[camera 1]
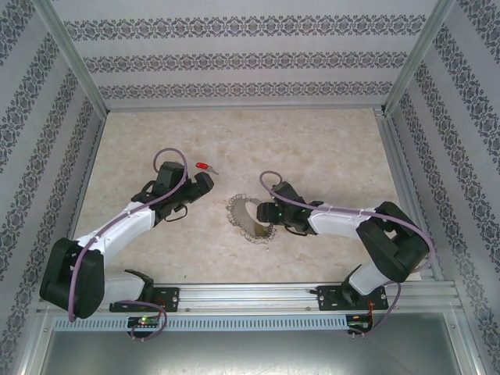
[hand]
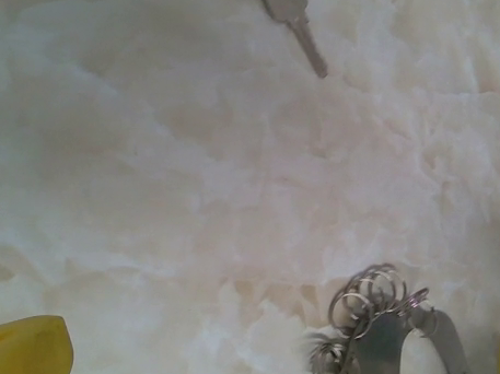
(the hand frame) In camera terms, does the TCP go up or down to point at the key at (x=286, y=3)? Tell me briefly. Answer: Shift up, then it points at the key at (x=286, y=3).
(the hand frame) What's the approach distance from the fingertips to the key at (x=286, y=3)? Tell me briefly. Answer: 15.6cm or so.
